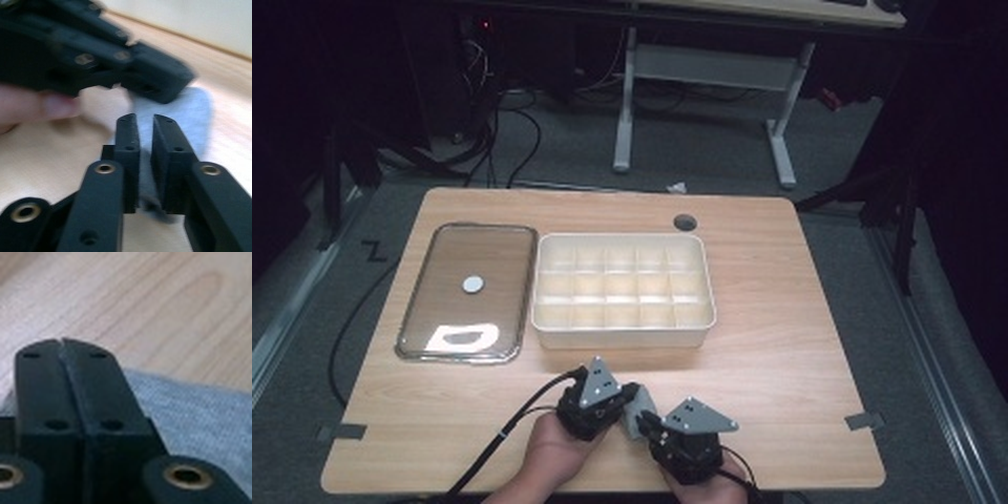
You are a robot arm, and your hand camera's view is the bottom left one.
- estimated depth of the soft grey knit cloth seen at (245,436) (centimeters): 12.3
- the spot at (202,263) depth value (centimeters): 18.6
- distance camera to the spot at (37,317) (centimeters): 15.6
